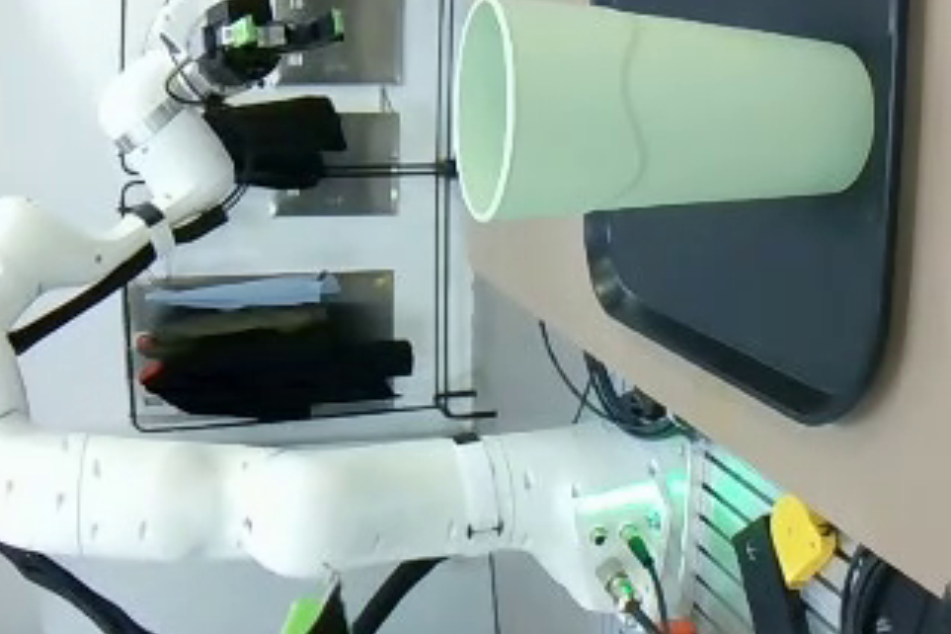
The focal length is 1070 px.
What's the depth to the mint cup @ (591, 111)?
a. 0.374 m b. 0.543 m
a
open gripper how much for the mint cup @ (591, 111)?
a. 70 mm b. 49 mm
a
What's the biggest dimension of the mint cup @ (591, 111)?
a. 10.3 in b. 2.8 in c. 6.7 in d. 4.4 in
c
